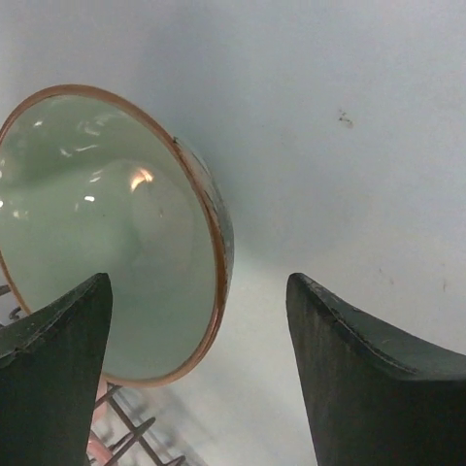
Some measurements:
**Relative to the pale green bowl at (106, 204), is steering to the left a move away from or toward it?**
toward

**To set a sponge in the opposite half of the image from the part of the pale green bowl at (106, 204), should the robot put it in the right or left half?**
right

